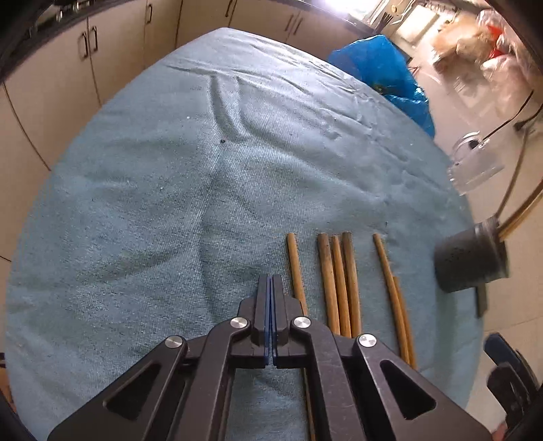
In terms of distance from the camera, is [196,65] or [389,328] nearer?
[389,328]

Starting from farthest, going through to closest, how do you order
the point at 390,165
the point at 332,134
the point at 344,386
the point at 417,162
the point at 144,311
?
the point at 417,162 > the point at 390,165 > the point at 332,134 > the point at 144,311 > the point at 344,386

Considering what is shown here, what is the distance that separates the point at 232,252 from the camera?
0.13 m

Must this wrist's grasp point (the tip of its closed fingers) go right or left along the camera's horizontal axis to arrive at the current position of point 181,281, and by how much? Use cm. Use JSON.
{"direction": "left", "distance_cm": 5.1}

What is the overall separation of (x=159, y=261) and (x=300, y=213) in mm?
104

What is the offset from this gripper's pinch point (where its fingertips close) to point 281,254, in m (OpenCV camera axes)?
(0.008, -0.016, 0.007)

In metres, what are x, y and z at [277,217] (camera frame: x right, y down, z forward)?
(0.006, -0.006, 0.148)

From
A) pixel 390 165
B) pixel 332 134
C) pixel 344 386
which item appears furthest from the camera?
pixel 390 165

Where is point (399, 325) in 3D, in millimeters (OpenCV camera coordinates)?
(117, 89, 147)

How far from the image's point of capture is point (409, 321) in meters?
0.16

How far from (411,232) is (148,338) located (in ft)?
0.86

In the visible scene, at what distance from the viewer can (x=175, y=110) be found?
0.501 ft

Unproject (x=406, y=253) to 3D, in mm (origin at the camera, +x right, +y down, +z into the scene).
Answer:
(144, 28, 185)

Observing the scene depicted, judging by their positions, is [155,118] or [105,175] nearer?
[105,175]

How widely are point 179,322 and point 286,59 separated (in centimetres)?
37.8

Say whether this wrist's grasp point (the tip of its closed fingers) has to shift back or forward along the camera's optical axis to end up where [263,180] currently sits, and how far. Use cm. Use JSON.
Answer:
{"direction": "forward", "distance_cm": 2.4}

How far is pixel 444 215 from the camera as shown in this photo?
255mm

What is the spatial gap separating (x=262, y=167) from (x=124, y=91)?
17.3 cm

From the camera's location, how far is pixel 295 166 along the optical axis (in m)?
0.17

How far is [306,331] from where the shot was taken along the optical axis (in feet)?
0.24

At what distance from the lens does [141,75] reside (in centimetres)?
15.6

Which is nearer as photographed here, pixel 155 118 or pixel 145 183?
pixel 145 183

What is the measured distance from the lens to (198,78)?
178 millimetres

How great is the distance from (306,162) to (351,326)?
0.462ft

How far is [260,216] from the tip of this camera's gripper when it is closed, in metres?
0.04

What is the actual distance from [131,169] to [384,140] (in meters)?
0.31

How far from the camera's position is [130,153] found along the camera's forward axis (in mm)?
125
